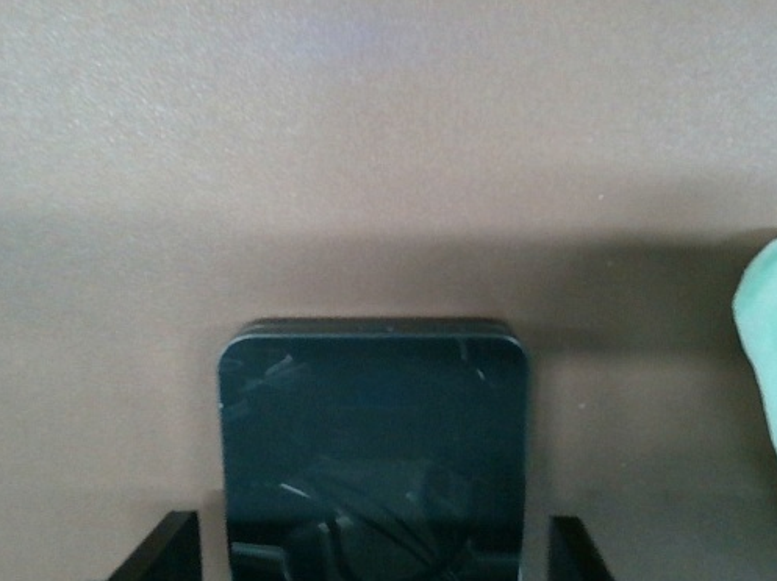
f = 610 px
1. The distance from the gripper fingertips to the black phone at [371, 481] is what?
About 3.1 centimetres from the black phone at [371, 481].
